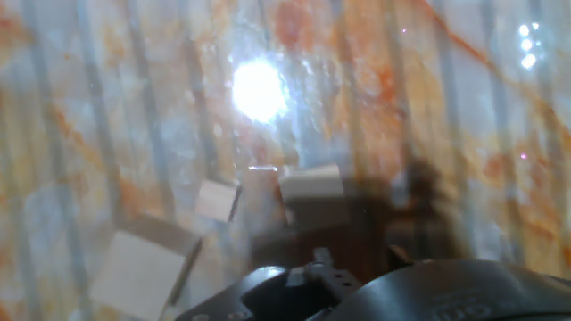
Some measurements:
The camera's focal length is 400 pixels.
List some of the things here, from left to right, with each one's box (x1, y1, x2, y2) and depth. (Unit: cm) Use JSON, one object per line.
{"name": "wooden block", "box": [90, 217, 200, 321], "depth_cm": 31.1}
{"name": "wooden block", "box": [195, 180, 237, 222], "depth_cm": 34.2}

